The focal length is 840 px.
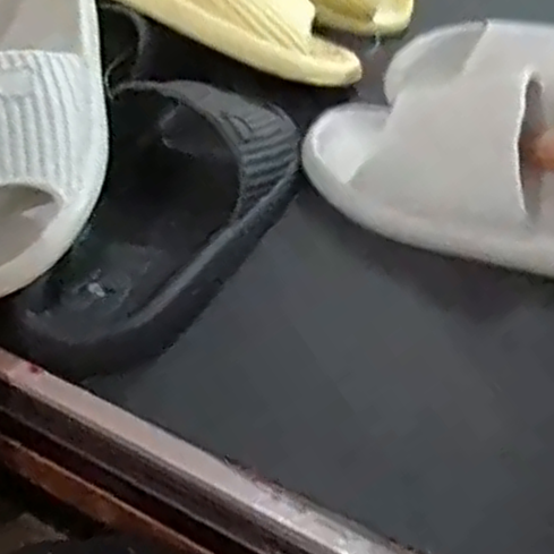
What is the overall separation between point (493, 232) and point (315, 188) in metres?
0.116

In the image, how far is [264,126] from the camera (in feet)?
1.762

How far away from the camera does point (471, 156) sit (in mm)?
525

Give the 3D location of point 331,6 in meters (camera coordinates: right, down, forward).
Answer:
(0.046, -0.227, 0.712)

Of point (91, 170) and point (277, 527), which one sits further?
point (91, 170)

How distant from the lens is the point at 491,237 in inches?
19.50

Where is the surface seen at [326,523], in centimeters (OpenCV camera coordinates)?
(2.2, 10.6, 35.9)

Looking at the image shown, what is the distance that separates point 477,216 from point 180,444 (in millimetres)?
228

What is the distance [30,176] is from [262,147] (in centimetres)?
14.3

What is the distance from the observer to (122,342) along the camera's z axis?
424mm

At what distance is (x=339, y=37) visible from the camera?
28.09 inches

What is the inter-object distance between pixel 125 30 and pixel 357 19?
8.76 inches

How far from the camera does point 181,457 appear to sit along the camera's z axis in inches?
15.29

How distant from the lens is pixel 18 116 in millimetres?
446

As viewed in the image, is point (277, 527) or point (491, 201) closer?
point (277, 527)

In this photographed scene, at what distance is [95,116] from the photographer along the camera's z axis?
48.4 centimetres

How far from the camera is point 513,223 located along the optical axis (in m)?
0.494

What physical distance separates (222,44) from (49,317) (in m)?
0.271

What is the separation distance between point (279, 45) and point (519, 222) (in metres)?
0.229

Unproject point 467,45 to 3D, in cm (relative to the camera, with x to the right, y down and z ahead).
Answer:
(13.7, -16.6, 60.2)
